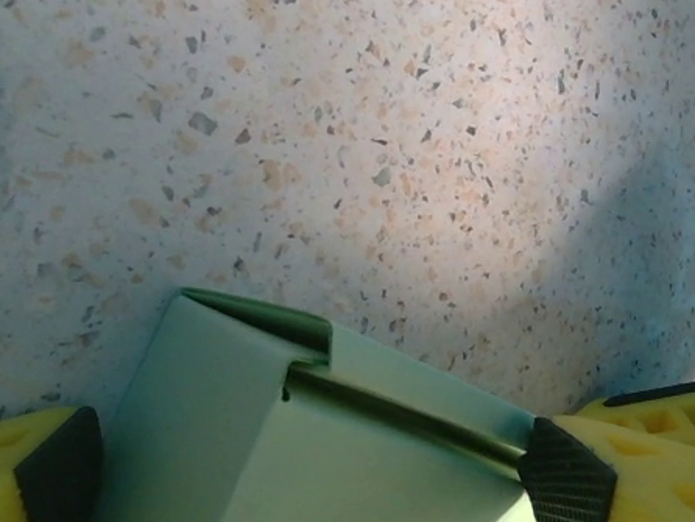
the surface at (622, 373) to the surface at (148, 64) dist (centimeters): 16.8
measured depth of the surface at (21, 52) (centimeters): 7.9
the surface at (641, 42) depth from viewpoint (centimeters): 17.2
distance between the surface at (214, 91) and the surface at (24, 324) (centimeters): 4.6
camera range to the surface at (622, 373) (centimeters): 19.4
camera-to-surface at (148, 64) distance (centimeters): 9.0
the surface at (21, 28) distance from lens (centimeters): 7.9
the surface at (214, 91) distance from viewpoint (centimeters): 9.7
